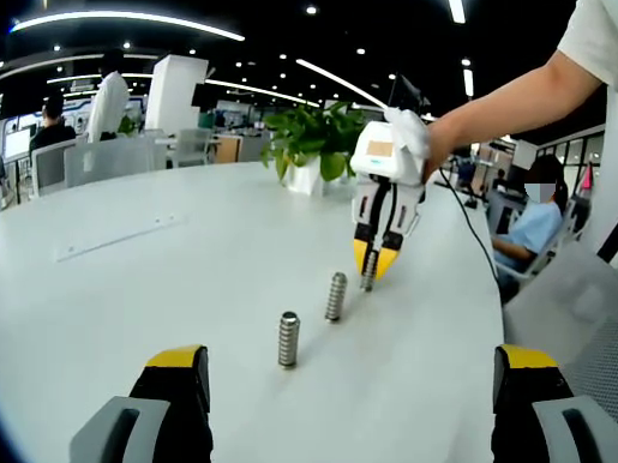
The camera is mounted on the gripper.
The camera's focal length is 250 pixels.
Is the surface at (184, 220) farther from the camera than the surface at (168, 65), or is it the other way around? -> the surface at (168, 65)
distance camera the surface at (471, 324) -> approx. 267 millimeters
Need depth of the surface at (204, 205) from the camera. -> approx. 568 millimeters
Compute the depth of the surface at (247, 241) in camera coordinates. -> approx. 421 millimeters
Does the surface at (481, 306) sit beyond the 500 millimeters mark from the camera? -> nope
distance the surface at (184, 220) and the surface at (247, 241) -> approx. 166 millimeters
